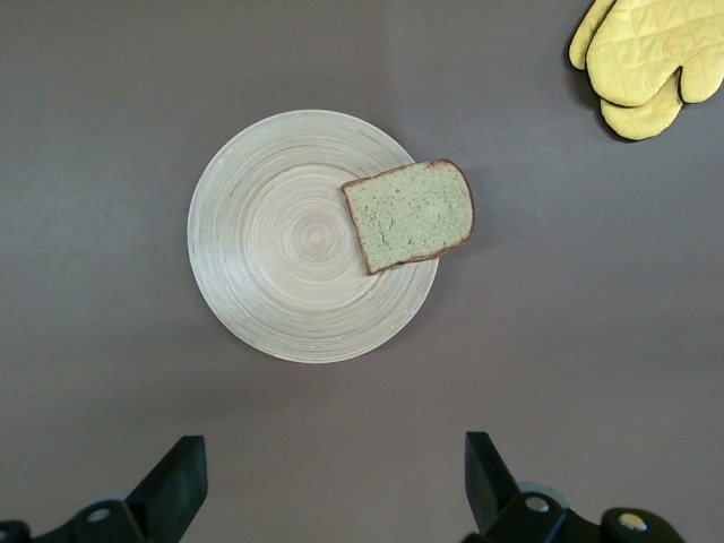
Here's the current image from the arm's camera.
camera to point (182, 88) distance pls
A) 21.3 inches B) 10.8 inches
A
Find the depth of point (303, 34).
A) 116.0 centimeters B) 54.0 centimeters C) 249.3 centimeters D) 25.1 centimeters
B
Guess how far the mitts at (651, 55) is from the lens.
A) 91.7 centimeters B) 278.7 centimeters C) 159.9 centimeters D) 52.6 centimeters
D
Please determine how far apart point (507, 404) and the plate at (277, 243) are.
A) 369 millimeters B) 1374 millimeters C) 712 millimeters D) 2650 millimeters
A
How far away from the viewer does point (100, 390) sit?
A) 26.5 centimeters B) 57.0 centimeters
B
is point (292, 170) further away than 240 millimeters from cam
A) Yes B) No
A
